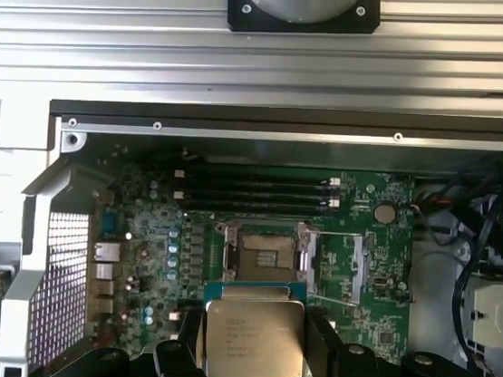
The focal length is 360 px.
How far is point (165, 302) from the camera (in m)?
0.355
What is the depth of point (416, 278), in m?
0.363
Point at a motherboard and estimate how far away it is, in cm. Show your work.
Location: (186, 227)
Edges: (92, 257), (409, 264)
Span in pixels = sqrt((409 - 92)**2 + (264 - 257)**2) = 317 px
Physical span ~ 30.6 cm
Depth = focal length * physical span / span in pixels = 360 * 30.6 / 317 = 34.8 cm
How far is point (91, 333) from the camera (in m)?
0.328
